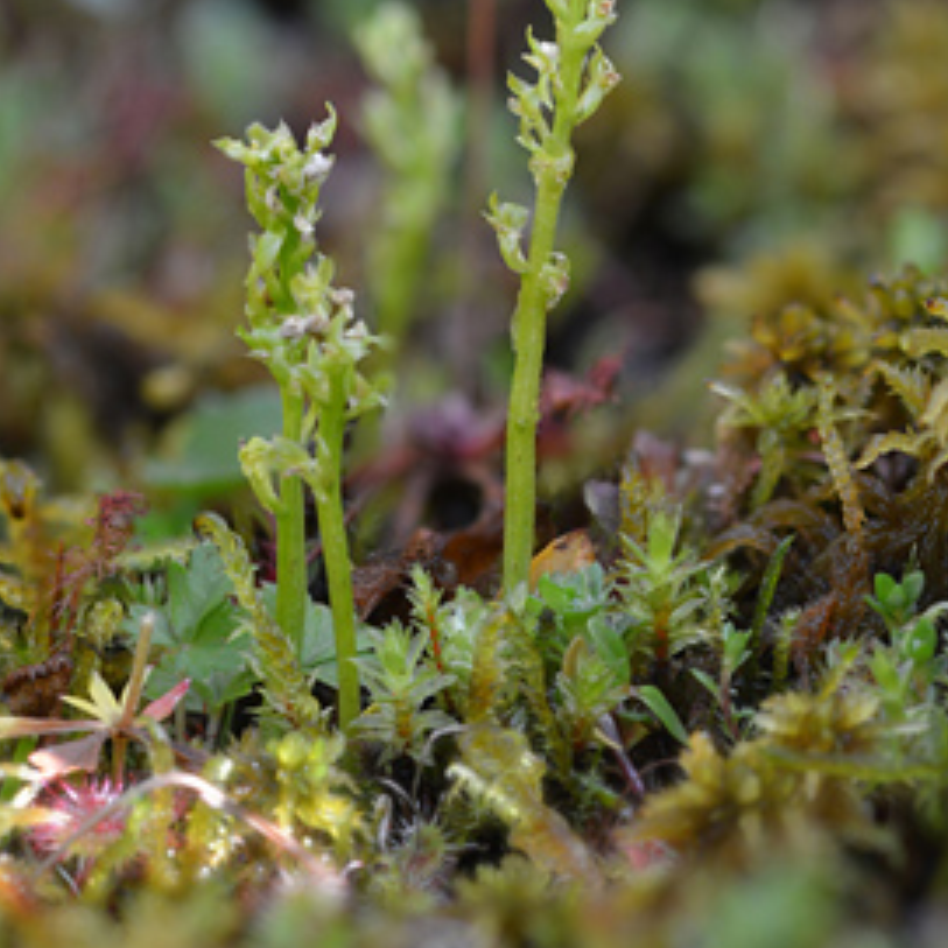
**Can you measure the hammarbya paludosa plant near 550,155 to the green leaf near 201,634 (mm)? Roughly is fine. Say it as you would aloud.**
forty-eight millimetres

